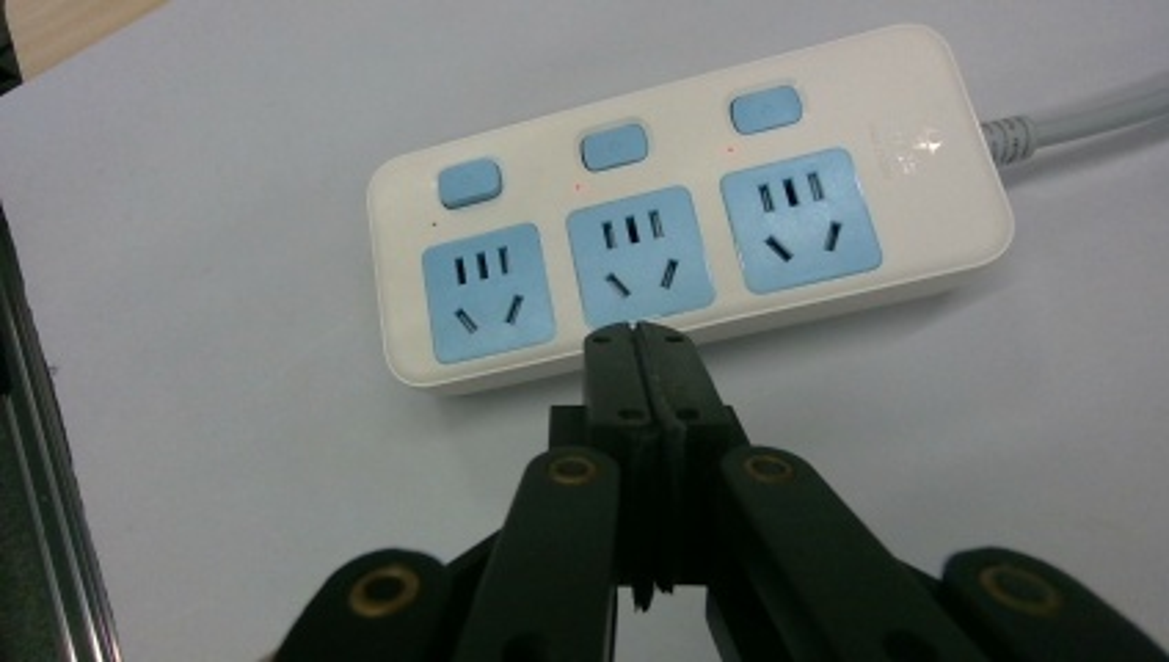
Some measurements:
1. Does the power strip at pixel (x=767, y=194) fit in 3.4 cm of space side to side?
nope
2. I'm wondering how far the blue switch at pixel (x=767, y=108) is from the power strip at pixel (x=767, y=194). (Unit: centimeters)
Measured point to point, the power strip at pixel (x=767, y=194) and the blue switch at pixel (x=767, y=108) are 2.4 cm apart.
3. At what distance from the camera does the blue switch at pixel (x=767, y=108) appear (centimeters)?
Looking through the camera, the blue switch at pixel (x=767, y=108) is about 16.0 cm away.
